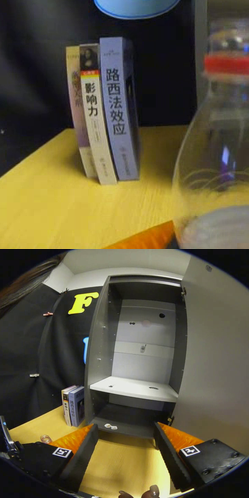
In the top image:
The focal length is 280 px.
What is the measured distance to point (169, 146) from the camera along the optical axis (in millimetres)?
628

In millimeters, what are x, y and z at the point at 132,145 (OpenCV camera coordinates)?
(13, 39, 467)

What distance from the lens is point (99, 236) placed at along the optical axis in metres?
0.35

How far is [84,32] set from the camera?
0.77 m

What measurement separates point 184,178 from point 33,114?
0.86 m

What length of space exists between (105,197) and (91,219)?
0.208ft

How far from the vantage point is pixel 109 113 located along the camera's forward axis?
441 millimetres

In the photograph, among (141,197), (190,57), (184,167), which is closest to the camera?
(184,167)

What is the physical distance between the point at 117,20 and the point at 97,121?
0.45 meters

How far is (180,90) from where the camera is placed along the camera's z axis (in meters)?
0.78

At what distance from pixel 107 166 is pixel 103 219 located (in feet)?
0.38

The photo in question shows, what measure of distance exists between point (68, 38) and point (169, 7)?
32.2 cm

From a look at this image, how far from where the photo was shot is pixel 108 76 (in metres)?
0.42

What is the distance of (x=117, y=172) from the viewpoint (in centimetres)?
48.3

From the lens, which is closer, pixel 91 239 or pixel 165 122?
pixel 91 239

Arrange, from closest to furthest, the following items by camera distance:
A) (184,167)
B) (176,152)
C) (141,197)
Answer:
(184,167)
(141,197)
(176,152)

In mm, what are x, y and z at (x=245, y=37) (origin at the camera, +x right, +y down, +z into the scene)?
(35, -30, 72)

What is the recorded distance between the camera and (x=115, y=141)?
458mm

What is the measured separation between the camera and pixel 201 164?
9.2 cm

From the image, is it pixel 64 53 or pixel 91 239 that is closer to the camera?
pixel 91 239

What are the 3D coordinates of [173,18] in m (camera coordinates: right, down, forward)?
(0.121, -0.343, 0.720)

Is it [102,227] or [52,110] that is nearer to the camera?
[102,227]

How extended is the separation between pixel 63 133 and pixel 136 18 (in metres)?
0.43
